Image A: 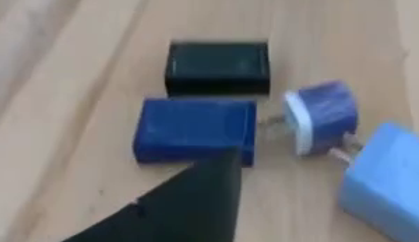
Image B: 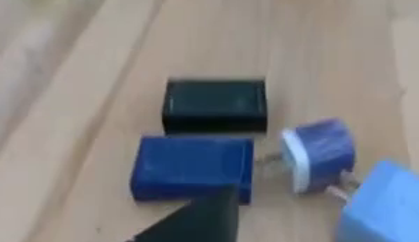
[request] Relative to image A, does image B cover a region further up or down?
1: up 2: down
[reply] 1
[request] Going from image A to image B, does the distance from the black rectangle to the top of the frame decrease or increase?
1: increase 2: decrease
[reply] 1
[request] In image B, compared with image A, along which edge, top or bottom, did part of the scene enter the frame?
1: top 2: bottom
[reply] 1
